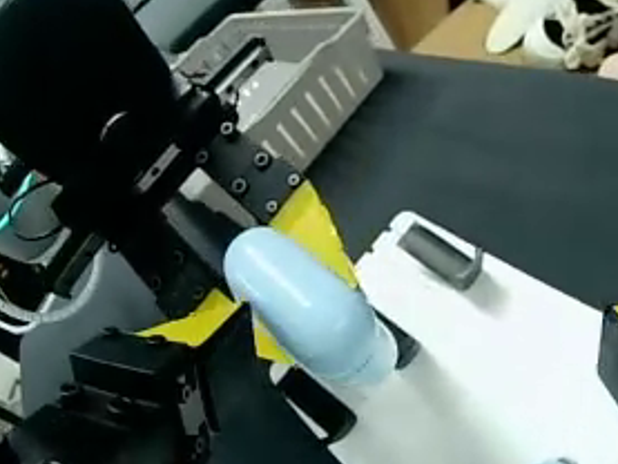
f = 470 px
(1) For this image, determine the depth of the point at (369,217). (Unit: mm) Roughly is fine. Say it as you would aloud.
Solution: three hundred seventy-two millimetres
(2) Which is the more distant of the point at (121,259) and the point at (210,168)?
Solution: the point at (121,259)
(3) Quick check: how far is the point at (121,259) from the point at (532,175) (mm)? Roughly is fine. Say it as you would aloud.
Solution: five hundred eleven millimetres
